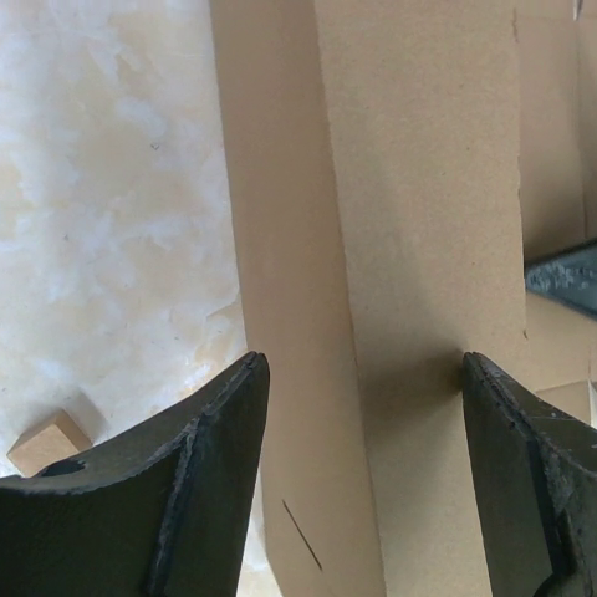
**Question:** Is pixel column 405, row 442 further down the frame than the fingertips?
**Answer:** Yes.

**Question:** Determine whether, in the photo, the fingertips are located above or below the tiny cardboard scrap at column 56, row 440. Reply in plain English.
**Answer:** In the photo, the fingertips are above the tiny cardboard scrap at column 56, row 440.

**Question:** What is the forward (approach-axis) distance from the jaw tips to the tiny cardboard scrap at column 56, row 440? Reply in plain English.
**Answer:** 3 centimeters forward.

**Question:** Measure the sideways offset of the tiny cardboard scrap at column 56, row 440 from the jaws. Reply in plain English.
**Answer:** 14 centimeters to the left, more or less.

